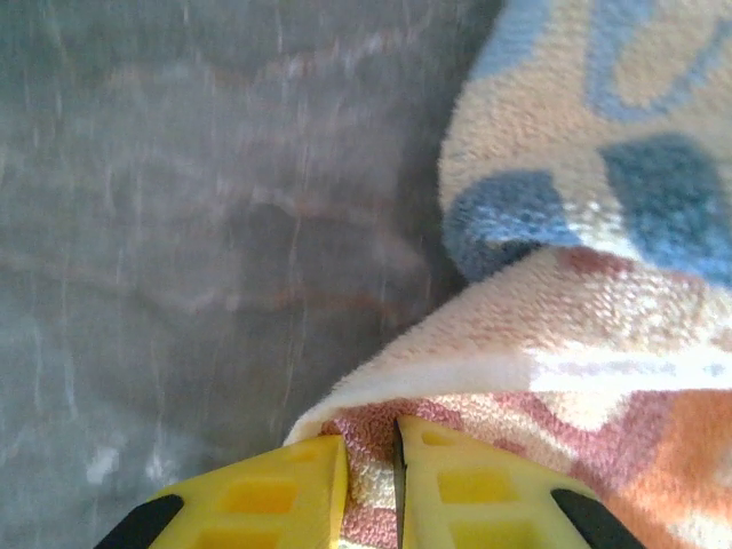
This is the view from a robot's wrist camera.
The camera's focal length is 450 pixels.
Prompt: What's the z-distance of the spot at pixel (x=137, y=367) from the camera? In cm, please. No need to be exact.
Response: approximately 9 cm

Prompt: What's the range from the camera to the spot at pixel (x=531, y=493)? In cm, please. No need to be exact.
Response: approximately 6 cm

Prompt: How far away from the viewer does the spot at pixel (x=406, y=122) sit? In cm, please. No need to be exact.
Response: approximately 9 cm

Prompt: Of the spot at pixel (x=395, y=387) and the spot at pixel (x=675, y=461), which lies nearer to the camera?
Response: the spot at pixel (x=395, y=387)

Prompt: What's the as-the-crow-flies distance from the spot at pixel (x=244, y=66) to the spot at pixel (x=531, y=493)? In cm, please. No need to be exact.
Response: approximately 9 cm

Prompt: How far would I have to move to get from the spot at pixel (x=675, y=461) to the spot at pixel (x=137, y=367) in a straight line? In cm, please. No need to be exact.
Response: approximately 11 cm

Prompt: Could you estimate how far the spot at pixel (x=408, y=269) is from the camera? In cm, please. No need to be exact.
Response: approximately 9 cm

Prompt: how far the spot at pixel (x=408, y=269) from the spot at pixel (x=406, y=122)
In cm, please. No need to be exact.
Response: approximately 3 cm

